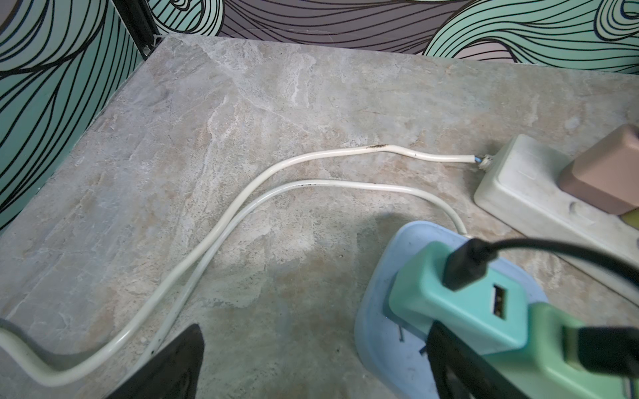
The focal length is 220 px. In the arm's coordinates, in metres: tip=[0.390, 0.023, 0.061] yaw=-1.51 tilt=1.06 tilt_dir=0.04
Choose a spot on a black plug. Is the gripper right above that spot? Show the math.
Black plug: pixel (462, 258)
Going straight down, the gripper lands at: (312, 339)
Offset right in the image ≈ 0.049 m
Offset up in the image ≈ 0.016 m
Image right, in the arm's axes = (cos(yaw), sin(yaw)) = (cos(-1.51), sin(-1.51)) = (0.061, -0.998)
Image up, in the arm's axes = (-sin(yaw), cos(yaw)) = (0.998, 0.061)
Move = offset right × image right + offset up × image up = 0.049 × (0.061, -0.998) + 0.016 × (0.998, 0.061) = (0.019, -0.048) m
New position = tip + move = (0.390, 0.023) + (0.019, -0.048) = (0.409, -0.025) m
Distance to move = √(0.019² + (-0.048)²) = 0.052 m
Lined up (within 0.02 m)? 0.052 ≥ 0.02, so no
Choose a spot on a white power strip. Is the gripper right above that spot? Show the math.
White power strip: pixel (518, 193)
Going straight down, the gripper lands at: (312, 339)
Offset right in the image ≈ 0.155 m
Offset up in the image ≈ 0.089 m
Image right, in the arm's axes = (cos(yaw), sin(yaw)) = (cos(-1.51), sin(-1.51)) = (0.061, -0.998)
Image up, in the arm's axes = (-sin(yaw), cos(yaw)) = (0.998, 0.061)
Move = offset right × image right + offset up × image up = 0.155 × (0.061, -0.998) + 0.089 × (0.998, 0.061) = (0.098, -0.149) m
New position = tip + move = (0.390, 0.023) + (0.098, -0.149) = (0.488, -0.126) m
Distance to move = √(0.098² + (-0.149)²) = 0.178 m
Lined up (within 0.02 m)? 0.178 ≥ 0.02, so no
